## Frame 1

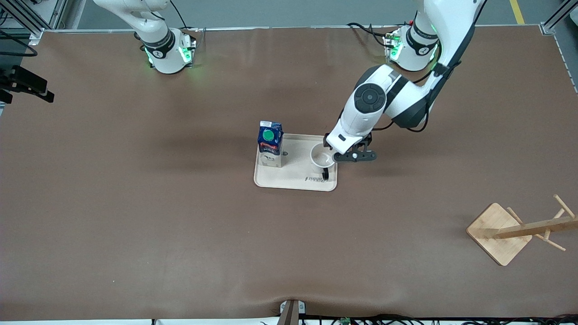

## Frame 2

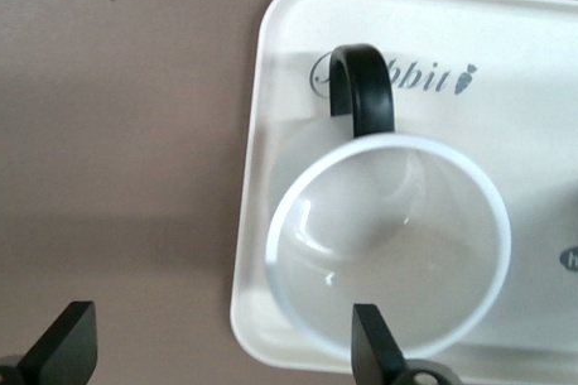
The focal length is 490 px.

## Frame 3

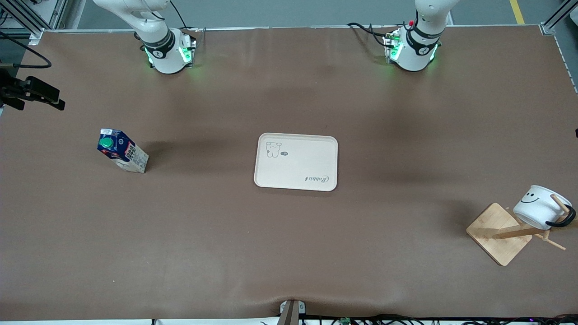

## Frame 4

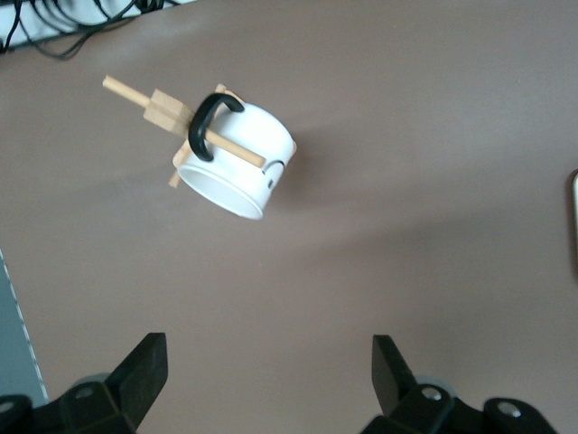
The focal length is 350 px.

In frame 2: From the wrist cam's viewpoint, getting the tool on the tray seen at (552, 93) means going up.
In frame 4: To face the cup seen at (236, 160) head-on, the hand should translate 41 millimetres left and 103 millimetres up.
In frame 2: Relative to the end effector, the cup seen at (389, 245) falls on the right.
